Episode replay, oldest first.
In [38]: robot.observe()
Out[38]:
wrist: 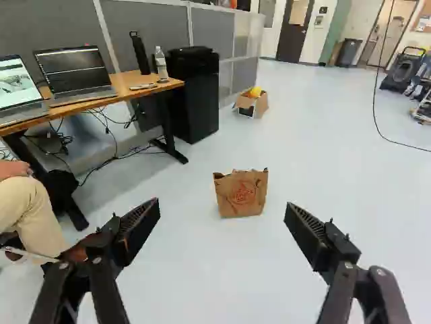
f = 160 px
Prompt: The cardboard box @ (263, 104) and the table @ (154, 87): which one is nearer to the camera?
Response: the table

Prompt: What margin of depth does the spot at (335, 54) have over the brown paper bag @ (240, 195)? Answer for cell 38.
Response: 4.93 metres

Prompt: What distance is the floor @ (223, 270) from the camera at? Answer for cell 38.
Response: 0.88 metres

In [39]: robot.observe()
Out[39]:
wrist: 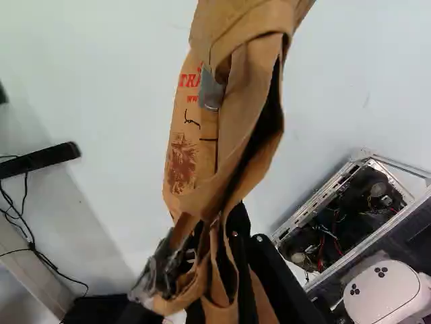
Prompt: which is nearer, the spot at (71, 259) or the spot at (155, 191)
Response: the spot at (155, 191)

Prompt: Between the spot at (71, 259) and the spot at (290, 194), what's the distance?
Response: 1.22 metres

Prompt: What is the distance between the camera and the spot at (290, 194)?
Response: 0.69 metres

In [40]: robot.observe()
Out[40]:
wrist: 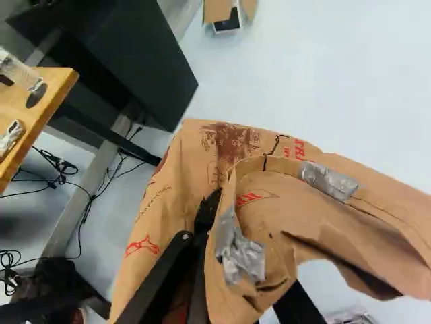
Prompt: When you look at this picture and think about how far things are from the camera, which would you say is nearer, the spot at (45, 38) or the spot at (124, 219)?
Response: the spot at (45, 38)

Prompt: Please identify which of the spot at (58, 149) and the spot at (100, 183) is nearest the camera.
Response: the spot at (58, 149)

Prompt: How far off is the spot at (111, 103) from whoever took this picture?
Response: 1.08 metres

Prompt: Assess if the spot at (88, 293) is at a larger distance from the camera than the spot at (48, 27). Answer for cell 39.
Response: yes

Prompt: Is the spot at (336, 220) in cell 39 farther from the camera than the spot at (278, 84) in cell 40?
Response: no

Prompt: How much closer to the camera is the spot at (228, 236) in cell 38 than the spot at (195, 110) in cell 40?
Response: 0.19 metres

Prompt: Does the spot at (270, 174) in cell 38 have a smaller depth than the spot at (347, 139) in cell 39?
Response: no

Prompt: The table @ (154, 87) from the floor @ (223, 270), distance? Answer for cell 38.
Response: 1.14 metres

